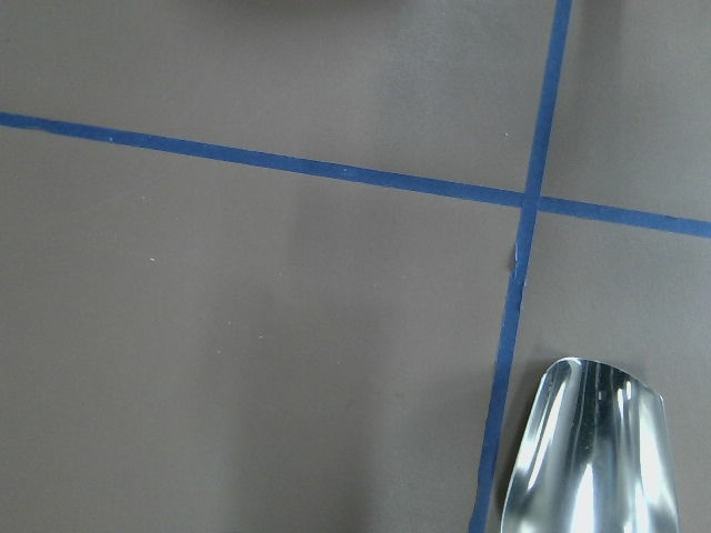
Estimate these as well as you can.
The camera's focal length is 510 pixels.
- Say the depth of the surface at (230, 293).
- 0.341 m
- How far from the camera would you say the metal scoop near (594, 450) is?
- 0.306 m
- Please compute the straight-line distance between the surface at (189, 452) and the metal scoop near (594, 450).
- 0.253 m
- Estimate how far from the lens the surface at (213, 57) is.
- 0.353 m
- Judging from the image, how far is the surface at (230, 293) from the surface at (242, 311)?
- 0.014 m
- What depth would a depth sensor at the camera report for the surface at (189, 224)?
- 0.346 m
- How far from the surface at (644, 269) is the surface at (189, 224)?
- 0.297 m
